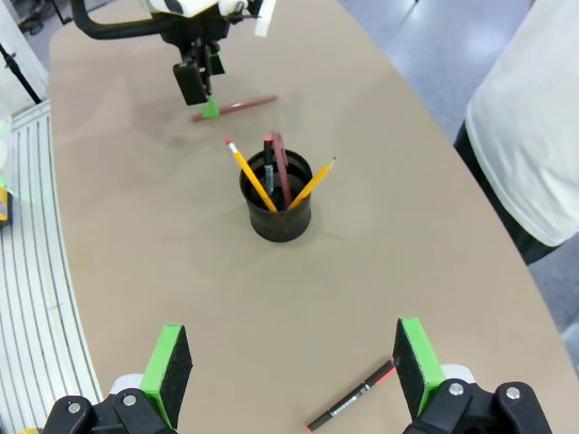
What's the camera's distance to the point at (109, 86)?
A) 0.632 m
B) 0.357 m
A

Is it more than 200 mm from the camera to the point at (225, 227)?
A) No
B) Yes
B

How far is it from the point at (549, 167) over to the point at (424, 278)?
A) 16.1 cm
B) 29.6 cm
B

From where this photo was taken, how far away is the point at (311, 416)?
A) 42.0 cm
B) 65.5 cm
A

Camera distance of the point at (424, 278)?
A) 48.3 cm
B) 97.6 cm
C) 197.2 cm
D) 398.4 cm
A

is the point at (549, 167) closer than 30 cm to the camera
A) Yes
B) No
B

